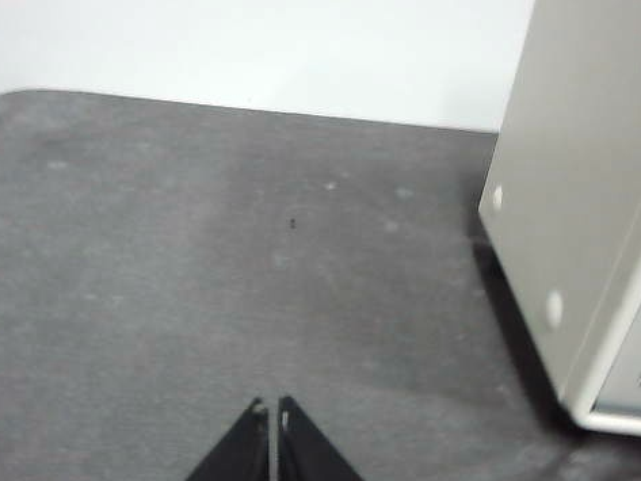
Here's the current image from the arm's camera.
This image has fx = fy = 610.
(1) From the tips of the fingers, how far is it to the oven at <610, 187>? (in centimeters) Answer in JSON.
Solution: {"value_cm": 20.3}
